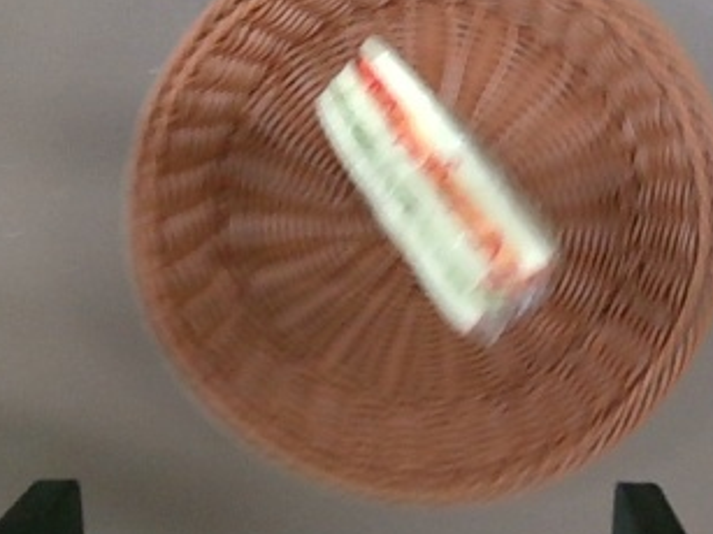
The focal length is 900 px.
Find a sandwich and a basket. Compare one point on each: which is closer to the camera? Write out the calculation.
Sandwich: at (435, 186), depth ≈ 38.8 cm
Basket: at (217, 217), depth ≈ 47.7 cm
Compare the depths: 38.8 < 47.7
Closer to the camera: sandwich
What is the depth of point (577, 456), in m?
0.463
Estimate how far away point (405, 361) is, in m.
0.498
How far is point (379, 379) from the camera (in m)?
0.501
